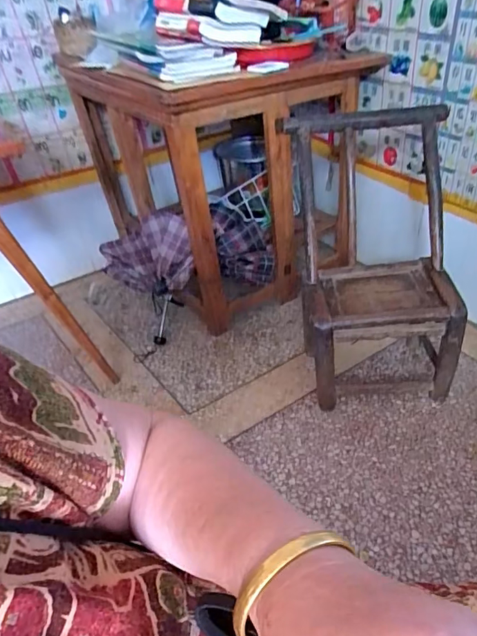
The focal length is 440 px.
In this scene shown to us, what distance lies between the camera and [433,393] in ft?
3.743

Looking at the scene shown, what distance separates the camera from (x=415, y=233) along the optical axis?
1.541 metres

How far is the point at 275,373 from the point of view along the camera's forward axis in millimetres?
1355

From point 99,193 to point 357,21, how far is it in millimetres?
1021

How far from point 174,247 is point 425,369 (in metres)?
0.821

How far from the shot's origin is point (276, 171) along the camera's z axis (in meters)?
1.409

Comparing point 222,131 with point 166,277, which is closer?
point 166,277

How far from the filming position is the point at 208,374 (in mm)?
1382

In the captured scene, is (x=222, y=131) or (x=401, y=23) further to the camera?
(x=222, y=131)

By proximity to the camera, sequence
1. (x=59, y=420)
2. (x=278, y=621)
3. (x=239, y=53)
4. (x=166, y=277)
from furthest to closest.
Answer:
1. (x=166, y=277)
2. (x=239, y=53)
3. (x=59, y=420)
4. (x=278, y=621)

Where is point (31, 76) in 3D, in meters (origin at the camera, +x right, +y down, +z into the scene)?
(-0.614, -0.697, 1.722)

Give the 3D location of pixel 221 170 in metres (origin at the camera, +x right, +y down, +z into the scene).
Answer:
(-0.039, -0.523, 1.911)

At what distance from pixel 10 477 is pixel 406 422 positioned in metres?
1.073

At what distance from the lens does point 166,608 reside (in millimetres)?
236

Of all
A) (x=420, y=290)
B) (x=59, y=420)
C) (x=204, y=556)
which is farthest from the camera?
(x=420, y=290)

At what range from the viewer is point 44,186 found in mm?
1829

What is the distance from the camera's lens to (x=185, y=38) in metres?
1.268

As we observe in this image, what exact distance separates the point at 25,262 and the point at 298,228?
0.870m

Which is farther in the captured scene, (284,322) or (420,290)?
(284,322)

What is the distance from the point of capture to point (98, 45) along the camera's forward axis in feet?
4.739

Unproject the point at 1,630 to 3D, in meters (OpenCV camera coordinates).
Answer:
(-0.096, 0.128, 0.170)

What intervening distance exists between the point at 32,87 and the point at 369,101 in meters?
1.067

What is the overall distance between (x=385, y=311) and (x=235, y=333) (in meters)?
0.632
